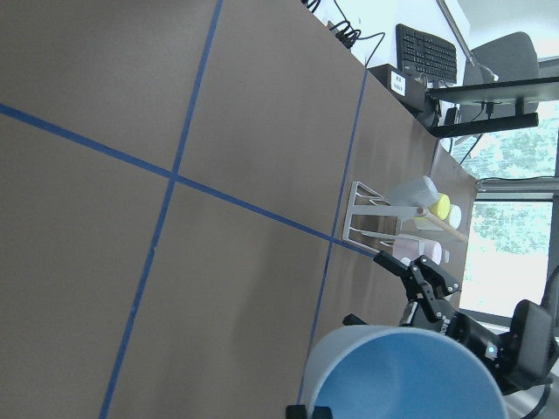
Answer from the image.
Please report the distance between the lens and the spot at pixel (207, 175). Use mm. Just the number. 608
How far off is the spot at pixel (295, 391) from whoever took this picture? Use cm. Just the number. 77.3
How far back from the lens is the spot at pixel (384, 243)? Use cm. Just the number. 100.1
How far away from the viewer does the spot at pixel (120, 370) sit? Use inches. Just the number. 20.4
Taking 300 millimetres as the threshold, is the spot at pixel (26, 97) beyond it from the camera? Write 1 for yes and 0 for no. 1
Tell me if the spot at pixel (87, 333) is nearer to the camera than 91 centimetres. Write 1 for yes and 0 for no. 1
